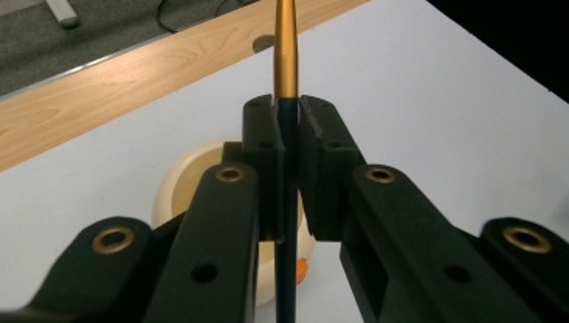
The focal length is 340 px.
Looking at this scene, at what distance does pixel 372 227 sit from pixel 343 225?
0.020m

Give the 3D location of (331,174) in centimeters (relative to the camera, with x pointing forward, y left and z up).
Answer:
(8.7, -1.2, -0.3)

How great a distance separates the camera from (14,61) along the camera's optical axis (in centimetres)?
114.2

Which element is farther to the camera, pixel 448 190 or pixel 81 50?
pixel 81 50

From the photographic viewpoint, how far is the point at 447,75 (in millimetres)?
429

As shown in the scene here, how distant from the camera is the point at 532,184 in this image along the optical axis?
0.368 m

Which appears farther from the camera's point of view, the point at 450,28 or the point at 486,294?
the point at 450,28

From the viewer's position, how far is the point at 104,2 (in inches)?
53.88

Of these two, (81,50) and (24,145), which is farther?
(81,50)

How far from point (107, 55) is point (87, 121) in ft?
3.455

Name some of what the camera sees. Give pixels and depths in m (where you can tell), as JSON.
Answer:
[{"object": "stick", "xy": [286, 41]}, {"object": "cup", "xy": [186, 180], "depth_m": 0.210}]

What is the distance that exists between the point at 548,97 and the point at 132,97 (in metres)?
0.506

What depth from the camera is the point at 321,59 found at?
0.411 m

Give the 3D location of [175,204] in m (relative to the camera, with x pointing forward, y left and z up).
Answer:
(0.197, 0.064, -0.025)

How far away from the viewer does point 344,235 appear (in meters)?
0.088

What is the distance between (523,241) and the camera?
0.218 ft

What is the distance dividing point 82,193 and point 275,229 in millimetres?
260

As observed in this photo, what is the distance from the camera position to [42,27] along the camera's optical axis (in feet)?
4.084
